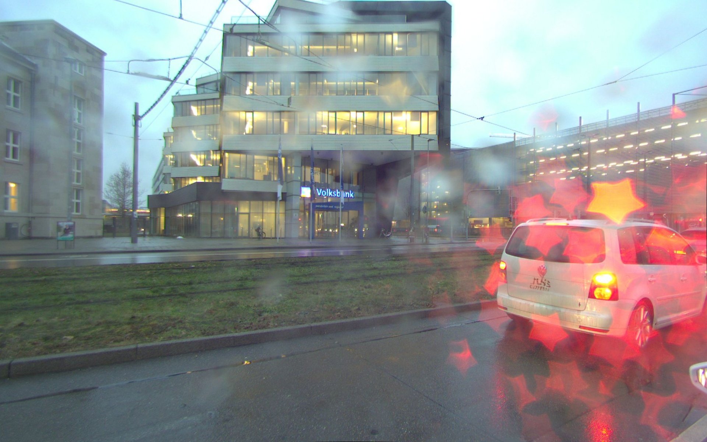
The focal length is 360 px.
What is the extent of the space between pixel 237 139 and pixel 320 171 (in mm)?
11678

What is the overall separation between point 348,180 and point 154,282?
39.3 meters

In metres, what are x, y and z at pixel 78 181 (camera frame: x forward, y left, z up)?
(29.24, 22.41, 3.23)

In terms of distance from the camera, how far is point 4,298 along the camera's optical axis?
6.38 m

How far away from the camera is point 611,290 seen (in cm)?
427

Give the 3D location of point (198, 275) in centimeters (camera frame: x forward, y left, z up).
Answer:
(926, 404, -127)

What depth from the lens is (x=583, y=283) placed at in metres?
4.41

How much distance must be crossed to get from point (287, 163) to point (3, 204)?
21.7 meters

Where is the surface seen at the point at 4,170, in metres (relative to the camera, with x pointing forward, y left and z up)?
(24.98, 24.24, 3.50)

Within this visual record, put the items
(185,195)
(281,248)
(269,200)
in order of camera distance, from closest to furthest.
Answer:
(281,248)
(269,200)
(185,195)

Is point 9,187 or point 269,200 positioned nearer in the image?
point 9,187

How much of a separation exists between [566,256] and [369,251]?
1363cm

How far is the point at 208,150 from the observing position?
5371 centimetres

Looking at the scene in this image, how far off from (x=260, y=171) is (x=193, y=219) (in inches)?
341

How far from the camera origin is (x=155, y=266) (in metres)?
11.3

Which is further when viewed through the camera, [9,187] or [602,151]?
[602,151]

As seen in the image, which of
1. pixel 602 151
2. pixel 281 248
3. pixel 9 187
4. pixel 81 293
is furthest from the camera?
pixel 602 151

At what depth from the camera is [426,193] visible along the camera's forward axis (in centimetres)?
3200

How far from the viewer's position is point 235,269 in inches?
420

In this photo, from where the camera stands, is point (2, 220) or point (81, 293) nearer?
point (81, 293)

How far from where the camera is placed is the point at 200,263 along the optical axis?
12.4 m

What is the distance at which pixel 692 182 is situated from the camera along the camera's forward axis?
810 inches

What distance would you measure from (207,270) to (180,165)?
49.9 metres
